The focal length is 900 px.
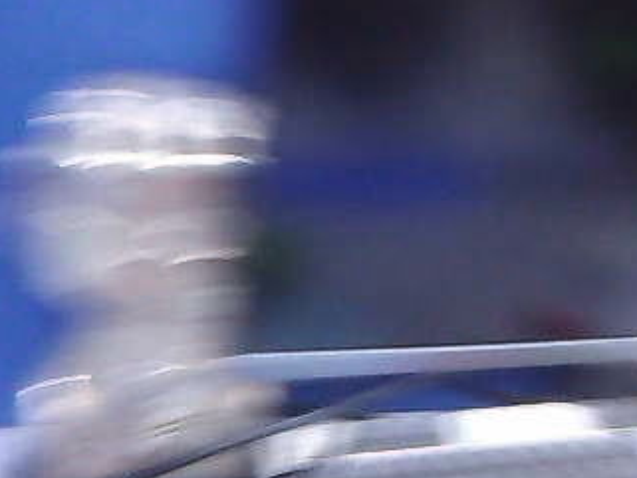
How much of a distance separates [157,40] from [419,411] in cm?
30.9

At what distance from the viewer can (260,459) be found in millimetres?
577

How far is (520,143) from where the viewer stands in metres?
0.392

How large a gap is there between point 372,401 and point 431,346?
0.183m

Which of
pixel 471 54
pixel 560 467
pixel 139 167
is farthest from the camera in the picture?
pixel 560 467

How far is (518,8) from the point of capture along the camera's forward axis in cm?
35.4

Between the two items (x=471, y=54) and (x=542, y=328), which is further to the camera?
(x=542, y=328)

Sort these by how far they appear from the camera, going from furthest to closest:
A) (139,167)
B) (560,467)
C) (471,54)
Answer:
1. (560,467)
2. (139,167)
3. (471,54)

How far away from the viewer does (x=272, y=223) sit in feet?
1.285

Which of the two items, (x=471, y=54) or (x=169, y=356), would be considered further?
(x=169, y=356)

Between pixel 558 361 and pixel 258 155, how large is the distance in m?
0.209

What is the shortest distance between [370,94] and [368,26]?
29 millimetres

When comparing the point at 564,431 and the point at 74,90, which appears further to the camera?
the point at 564,431

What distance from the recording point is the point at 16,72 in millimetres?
484

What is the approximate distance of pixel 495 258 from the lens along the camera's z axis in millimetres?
427

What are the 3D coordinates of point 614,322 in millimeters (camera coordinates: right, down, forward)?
(156, 44, 465)

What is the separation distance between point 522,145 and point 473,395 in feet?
0.958

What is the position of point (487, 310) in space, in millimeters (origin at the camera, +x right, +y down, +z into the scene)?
(83, 36, 444)

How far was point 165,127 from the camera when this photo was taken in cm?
46.7

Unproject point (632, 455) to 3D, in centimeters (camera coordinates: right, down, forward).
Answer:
(20.9, 14.5, 59.6)

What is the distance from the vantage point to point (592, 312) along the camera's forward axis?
1.503 feet

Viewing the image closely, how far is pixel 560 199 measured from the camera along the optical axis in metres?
0.414

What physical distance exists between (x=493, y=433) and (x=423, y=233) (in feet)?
0.795
